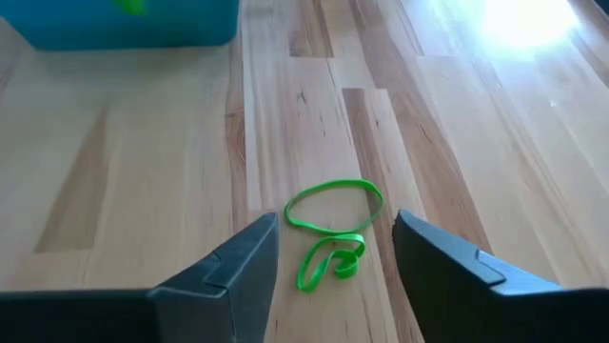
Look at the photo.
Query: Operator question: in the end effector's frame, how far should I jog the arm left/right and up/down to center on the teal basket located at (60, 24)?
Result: It's 20.1 cm left and 7.9 cm up in the gripper's frame.
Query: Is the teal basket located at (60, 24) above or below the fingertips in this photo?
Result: The teal basket located at (60, 24) appears above the fingertips in the photo.
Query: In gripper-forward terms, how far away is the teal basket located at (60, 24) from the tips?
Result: 16.1 cm in the pointing direction.
